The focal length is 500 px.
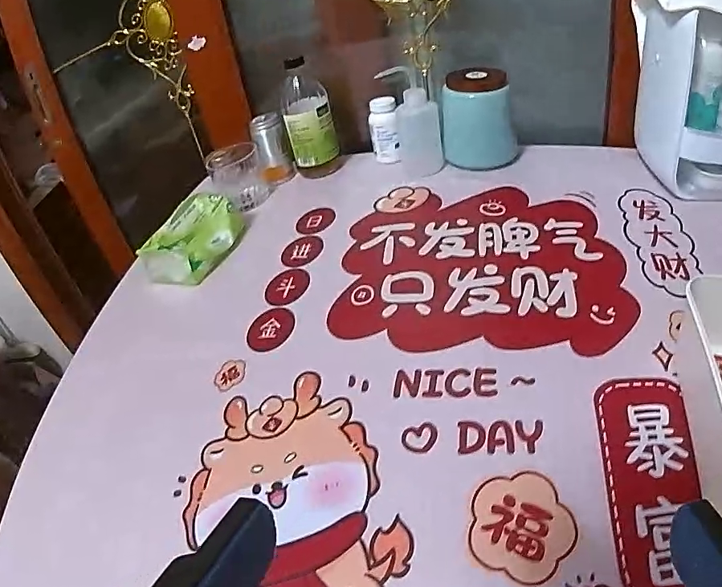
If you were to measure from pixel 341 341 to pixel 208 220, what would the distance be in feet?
0.994

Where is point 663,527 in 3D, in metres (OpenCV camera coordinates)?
(0.216, 0.168, 0.279)

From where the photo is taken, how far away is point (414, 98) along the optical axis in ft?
2.141

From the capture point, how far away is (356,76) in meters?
0.761

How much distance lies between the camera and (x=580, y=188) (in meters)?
0.620

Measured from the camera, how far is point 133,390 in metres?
0.517

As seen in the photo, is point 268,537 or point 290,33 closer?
point 268,537

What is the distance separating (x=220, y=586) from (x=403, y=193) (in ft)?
2.100

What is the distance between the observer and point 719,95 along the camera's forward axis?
476mm

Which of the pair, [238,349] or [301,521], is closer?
[301,521]

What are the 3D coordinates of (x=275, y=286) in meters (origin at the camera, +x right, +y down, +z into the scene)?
(-0.104, -0.010, 0.590)

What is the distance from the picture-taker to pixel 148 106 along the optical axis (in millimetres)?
878

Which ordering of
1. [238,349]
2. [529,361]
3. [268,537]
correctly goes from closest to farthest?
[268,537] < [529,361] < [238,349]

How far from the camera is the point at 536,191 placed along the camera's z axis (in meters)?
0.629

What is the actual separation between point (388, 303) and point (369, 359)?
0.250ft

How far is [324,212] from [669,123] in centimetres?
47.7

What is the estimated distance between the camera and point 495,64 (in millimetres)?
704

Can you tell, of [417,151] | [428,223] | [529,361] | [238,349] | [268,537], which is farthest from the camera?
[417,151]

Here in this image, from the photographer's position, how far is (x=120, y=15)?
0.747 metres

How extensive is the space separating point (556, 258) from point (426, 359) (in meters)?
0.199

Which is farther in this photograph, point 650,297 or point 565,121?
point 565,121

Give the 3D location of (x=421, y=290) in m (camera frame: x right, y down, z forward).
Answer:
(0.064, -0.003, 0.527)

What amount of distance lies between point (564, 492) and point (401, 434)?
142 millimetres
